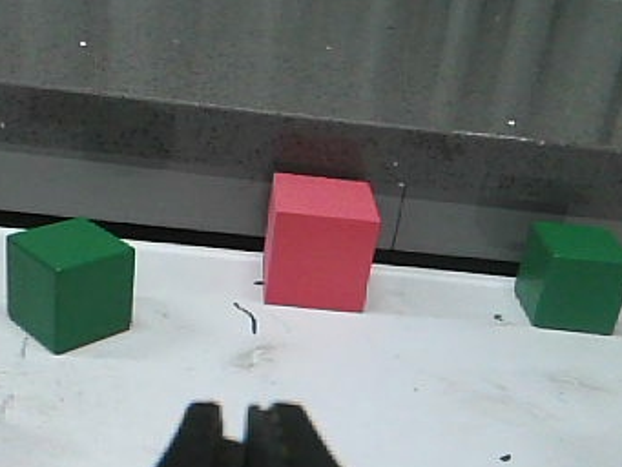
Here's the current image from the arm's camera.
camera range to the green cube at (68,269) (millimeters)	438
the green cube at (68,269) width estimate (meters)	0.064
